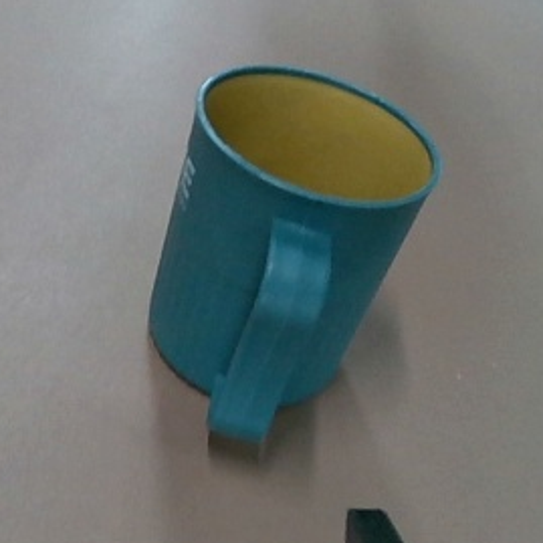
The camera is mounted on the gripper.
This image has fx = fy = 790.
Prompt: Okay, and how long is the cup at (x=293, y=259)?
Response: 0.119 meters.

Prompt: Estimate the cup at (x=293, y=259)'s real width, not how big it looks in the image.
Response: 0.072 meters.

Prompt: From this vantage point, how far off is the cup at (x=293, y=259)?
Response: 0.212 meters.

